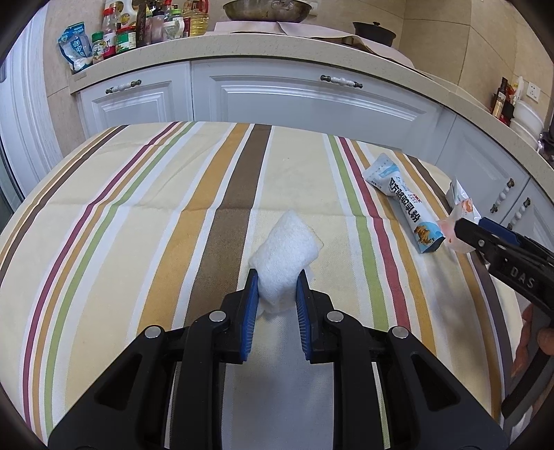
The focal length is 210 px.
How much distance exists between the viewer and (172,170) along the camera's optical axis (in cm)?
22.5

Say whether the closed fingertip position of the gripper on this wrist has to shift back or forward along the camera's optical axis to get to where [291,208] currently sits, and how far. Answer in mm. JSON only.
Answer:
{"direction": "forward", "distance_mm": 64}

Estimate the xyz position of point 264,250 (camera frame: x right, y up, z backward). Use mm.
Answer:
(-8, -15, -122)

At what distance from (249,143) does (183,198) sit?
0.13m

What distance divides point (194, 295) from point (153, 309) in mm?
31

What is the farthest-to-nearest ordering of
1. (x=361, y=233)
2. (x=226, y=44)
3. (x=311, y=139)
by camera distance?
(x=226, y=44), (x=311, y=139), (x=361, y=233)

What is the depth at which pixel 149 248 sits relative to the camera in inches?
5.85

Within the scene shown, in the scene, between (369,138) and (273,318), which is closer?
(273,318)

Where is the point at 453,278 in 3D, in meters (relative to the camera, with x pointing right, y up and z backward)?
(0.172, -0.053, -0.152)

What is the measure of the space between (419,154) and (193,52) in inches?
31.12

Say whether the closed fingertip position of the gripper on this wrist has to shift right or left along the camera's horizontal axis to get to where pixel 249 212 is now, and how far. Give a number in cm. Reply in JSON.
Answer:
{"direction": "left", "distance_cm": 2.4}

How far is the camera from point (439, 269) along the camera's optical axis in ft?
0.52

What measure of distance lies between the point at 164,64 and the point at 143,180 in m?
0.40

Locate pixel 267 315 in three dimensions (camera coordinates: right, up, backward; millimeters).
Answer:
(-7, -57, -125)

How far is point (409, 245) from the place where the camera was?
177mm

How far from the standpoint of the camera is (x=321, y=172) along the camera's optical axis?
246 mm

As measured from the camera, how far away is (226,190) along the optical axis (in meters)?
0.20

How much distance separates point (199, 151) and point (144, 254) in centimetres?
16.6

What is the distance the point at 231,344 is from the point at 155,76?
1.967 feet

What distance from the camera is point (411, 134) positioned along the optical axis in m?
0.58

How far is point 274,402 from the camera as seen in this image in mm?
87

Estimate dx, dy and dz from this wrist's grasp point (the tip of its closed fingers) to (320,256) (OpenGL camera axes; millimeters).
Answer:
(33, 10, -30)

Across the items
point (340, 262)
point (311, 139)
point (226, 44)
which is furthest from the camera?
point (226, 44)

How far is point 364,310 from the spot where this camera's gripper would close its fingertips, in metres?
0.07

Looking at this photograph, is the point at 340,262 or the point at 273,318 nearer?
the point at 273,318

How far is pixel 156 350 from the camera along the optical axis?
0.05 m

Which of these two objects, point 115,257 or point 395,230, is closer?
point 115,257
